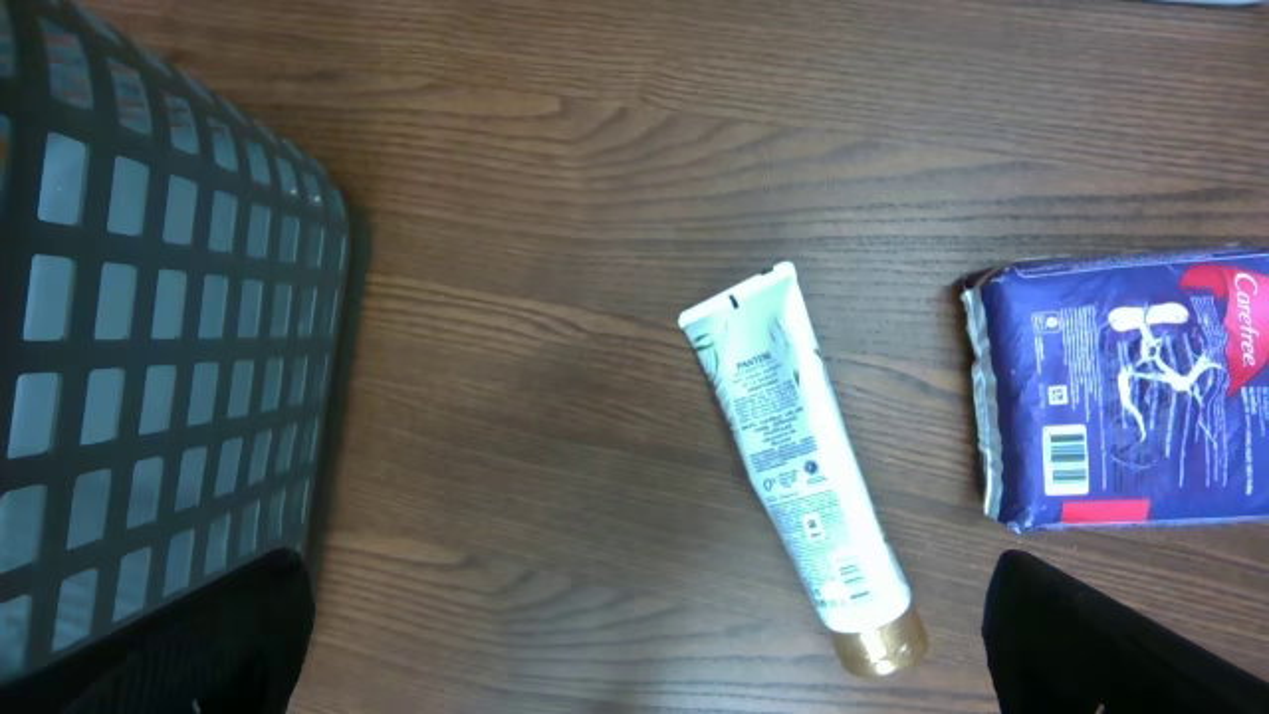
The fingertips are 286 mm off the tabletop.
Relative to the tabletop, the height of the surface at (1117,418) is 59 mm.
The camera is 380 mm above the tabletop.
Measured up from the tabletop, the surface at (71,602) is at 192 mm.
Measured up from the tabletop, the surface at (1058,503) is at 55 mm.
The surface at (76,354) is 202 mm above the tabletop.
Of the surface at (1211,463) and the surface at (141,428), the surface at (141,428) is higher.
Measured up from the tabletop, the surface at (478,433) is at 0 mm.
